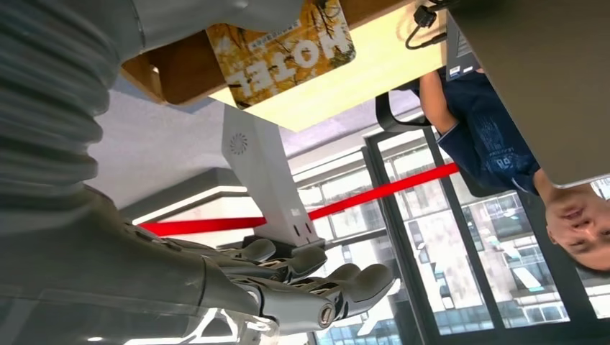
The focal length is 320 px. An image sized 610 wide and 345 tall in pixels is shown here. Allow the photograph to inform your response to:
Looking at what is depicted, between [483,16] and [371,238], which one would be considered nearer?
[483,16]

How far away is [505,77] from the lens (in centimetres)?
28.7

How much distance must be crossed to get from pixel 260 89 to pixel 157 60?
2.20 inches

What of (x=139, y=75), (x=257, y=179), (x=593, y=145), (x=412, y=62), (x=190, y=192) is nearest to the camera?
(x=139, y=75)

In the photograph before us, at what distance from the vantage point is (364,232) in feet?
11.811

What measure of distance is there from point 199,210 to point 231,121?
7.297ft

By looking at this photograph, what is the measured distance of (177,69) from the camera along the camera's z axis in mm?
148

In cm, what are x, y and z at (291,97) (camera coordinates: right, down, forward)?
(-1.9, -11.8, 50.9)

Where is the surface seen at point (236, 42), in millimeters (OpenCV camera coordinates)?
(-28, -54, 134)

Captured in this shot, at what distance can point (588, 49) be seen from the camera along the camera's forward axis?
0.260 metres

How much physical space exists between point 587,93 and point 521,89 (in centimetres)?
4.4

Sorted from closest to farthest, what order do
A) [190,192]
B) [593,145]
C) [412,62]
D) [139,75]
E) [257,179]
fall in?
[139,75]
[593,145]
[412,62]
[257,179]
[190,192]

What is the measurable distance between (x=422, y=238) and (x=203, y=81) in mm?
3626

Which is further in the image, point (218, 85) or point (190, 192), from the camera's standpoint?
point (190, 192)

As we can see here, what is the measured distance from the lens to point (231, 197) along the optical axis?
348.6 cm

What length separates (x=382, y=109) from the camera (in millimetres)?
1071

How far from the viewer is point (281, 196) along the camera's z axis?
4.545 feet

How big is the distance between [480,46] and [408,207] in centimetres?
335.5

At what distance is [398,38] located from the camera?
0.430m

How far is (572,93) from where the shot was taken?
249 millimetres

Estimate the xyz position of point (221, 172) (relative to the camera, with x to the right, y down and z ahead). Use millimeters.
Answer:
(-879, 10, 3445)

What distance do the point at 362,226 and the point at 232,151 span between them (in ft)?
7.973
